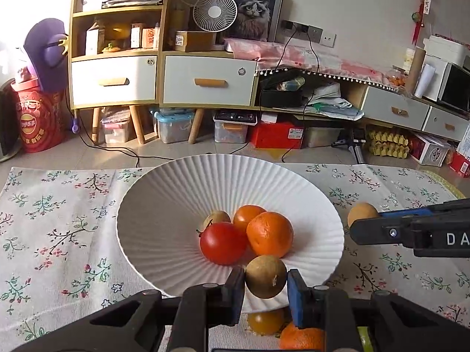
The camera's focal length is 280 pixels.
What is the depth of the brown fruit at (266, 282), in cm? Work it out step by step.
Actual span ≈ 2.5 cm
Opposite edges: (265, 255), (268, 299)
Span in pixels = √((268 - 265)² + (299 - 255)²) = 44 px
Depth = focal length × actual span / span in pixels = 280 × 2.5 / 44 = 15.9 cm
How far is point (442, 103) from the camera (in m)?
1.306
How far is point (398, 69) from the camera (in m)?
1.315
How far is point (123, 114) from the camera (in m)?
1.008
